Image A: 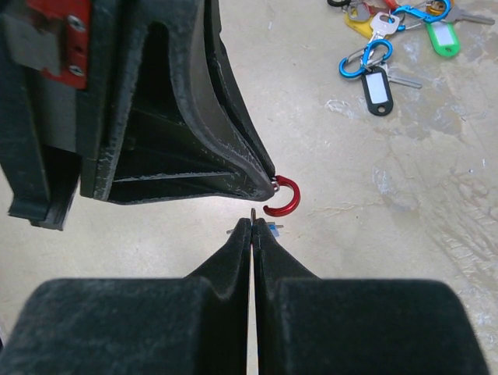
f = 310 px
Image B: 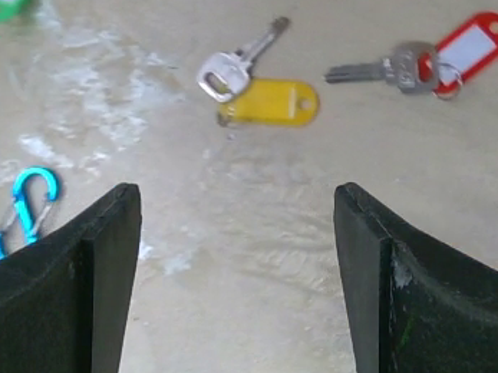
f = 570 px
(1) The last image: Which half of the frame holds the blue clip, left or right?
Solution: left
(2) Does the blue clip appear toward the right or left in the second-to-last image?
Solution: right
